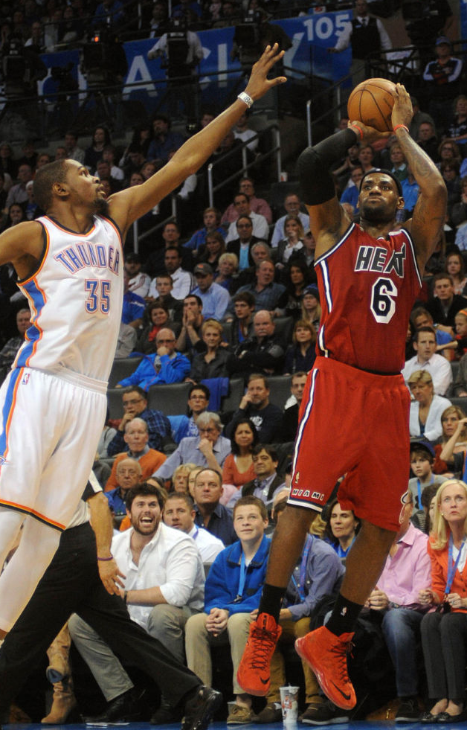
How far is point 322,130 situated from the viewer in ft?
53.5

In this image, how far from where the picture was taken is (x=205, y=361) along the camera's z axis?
12047mm

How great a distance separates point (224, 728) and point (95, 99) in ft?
41.4

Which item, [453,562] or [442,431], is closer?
[453,562]

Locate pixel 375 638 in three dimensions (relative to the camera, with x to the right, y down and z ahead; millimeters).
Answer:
(966, 1867, 7423)

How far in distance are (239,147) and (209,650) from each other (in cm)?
963

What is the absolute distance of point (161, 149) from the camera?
1658cm

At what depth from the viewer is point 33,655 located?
5.42 metres

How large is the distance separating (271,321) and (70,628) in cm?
471

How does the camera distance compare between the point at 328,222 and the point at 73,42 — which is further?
the point at 73,42

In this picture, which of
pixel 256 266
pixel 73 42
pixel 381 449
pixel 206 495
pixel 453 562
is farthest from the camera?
pixel 73 42

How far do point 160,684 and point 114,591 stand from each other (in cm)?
60

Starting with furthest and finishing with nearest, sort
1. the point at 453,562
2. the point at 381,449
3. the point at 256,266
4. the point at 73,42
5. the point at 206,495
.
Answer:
the point at 73,42 > the point at 256,266 > the point at 206,495 > the point at 453,562 > the point at 381,449

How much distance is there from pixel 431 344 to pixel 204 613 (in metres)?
3.79

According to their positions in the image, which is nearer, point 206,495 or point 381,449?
point 381,449

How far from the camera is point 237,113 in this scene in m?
5.08

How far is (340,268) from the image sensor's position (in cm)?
490

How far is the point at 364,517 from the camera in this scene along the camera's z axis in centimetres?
501

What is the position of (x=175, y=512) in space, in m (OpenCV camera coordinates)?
(-0.46, 1.17, 8.62)

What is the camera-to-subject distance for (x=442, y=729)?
6595mm

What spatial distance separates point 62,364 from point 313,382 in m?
1.14

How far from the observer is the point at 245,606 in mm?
7700

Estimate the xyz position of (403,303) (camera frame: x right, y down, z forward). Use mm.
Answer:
(770, -276, 4935)
